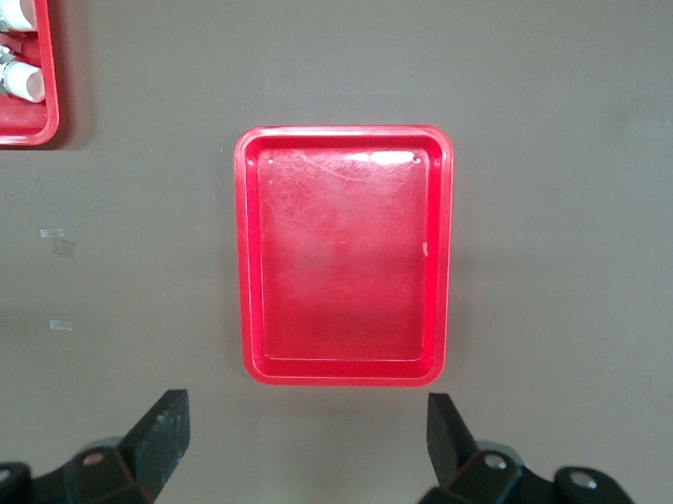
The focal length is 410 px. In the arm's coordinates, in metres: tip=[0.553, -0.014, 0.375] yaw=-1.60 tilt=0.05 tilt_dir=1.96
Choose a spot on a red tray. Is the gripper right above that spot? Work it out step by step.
Red tray: at (248, 261)
Where the gripper would land: (341, 259)
Error right in the picture: about -0.117 m
Error up in the picture: about 0.002 m
Picture right, in the arm's axes = (cos(yaw), sin(yaw)) = (cos(-1.60), sin(-1.60)) = (-0.029, -1.000)
Picture up, in the arm's axes = (-sin(yaw), cos(yaw)) = (1.000, -0.029)
Move = error right * picture right + error up * picture up = -0.117 * (-0.029, -1.000) + 0.002 * (1.000, -0.029) = (0.005, 0.117) m
Target = tip + move = (0.553, -0.014) + (0.005, 0.117) = (0.558, 0.103) m
Distance to move = sqrt(0.005^2 + 0.117^2) = 0.117 m
Lined up (within 0.02 m)? 0.117 >= 0.02, so no
